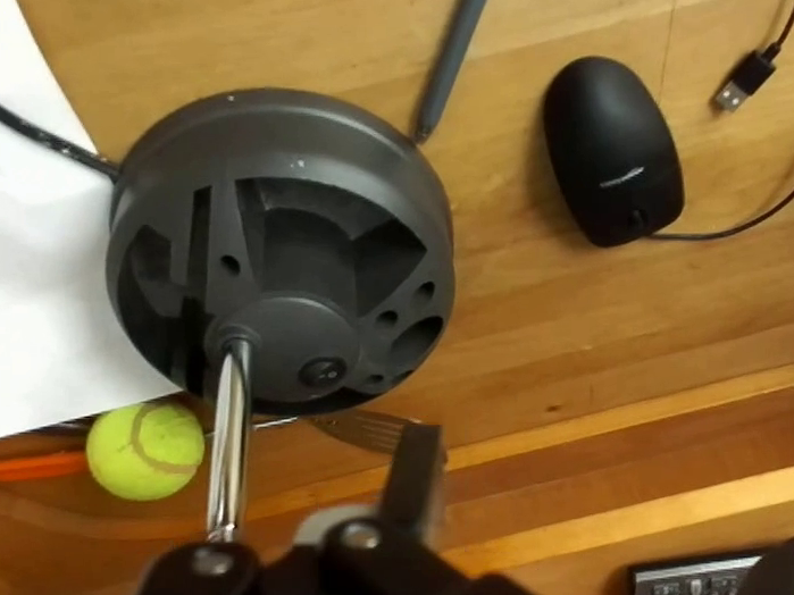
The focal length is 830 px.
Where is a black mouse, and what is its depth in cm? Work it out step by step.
Location: (609, 137)
Edges: (577, 61), (643, 235)
Size in the image = sqrt((643 - 577)^2 + (235 - 61)^2) = 186 px
Actual size ≈ 9.7 cm
Distance = focal length * actual size / size in the image = 830 * 9.7 / 186 = 43.3 cm
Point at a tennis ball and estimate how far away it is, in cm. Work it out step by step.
Location: (144, 438)
Edges: (145, 403), (145, 500)
Size in the image = 500 - 403 = 97 px
Actual size ≈ 5.6 cm
Distance = focal length * actual size / size in the image = 830 * 5.6 / 97 = 47.9 cm
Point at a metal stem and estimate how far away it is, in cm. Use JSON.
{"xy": [235, 408], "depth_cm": 34.3}
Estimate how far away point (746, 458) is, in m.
0.594
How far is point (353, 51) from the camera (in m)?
0.377
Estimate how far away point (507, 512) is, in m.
0.600
